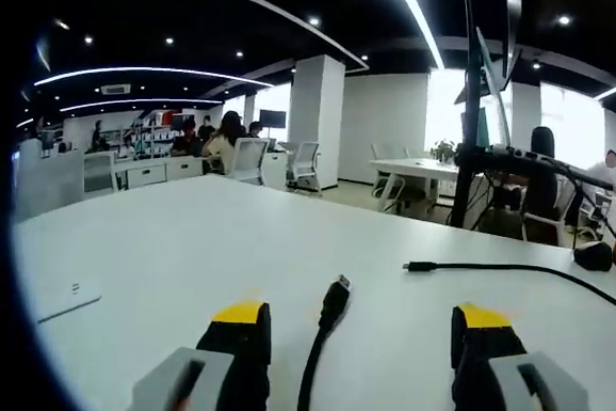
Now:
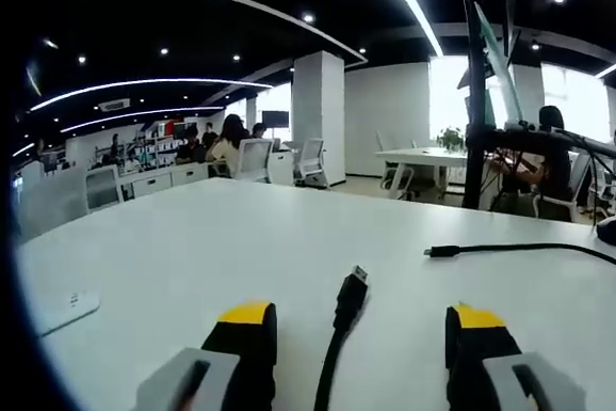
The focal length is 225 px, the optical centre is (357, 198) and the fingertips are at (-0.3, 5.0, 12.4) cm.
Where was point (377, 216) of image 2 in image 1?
[364, 228]
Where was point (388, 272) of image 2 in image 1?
[370, 281]
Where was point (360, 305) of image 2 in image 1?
[342, 309]
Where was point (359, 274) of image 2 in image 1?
[343, 282]
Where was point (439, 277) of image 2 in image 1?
[416, 289]
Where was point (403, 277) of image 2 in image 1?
[383, 287]
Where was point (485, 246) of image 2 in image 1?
[464, 263]
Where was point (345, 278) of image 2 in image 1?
[331, 285]
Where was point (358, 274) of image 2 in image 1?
[342, 282]
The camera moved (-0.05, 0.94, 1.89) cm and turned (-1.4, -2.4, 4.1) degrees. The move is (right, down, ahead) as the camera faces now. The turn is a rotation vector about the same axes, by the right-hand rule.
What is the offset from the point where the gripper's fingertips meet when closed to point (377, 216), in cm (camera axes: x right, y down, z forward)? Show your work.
In image 1: (364, 228)
Lens distortion: small
With the camera's turn undone = (364, 228) rotated by (1.4, 2.4, -4.1) degrees = (375, 222)
Parallax in y = 222 - 216 = 6 px, too small to triangulate
Depth by eye ≈ 32.4 cm
Right of the camera = (x - centre x) · depth / focal length = (377 - 357) · 32.4 / 225 = 2.9 cm
Down from the camera = (y - centre y) · depth / focal length = (216 - 198) · 32.4 / 225 = 2.6 cm
Offset = (right, down, depth) - fingertips = (2.9, 2.6, 32.4) - (-0.3, 5.0, 12.4) = (3.2, -2.4, 20.0) cm
Between the fingers? no
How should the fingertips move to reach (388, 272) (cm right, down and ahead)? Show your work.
In image 1: (370, 281)
Lens distortion: small
With the camera's turn undone = (370, 281) rotated by (1.4, 2.4, -4.1) degrees = (385, 274)
Parallax in x = 385 - 388 = -3 px, too small to triangulate
Depth by eye ≈ 18.3 cm
Right of the camera ≈ 2.6 cm
Down from the camera ≈ 6.3 cm
Offset = (right, down, depth) - fingertips = (2.6, 6.3, 18.3) - (-0.3, 5.0, 12.4) = (2.9, 1.3, 5.9) cm
Between the fingers? no
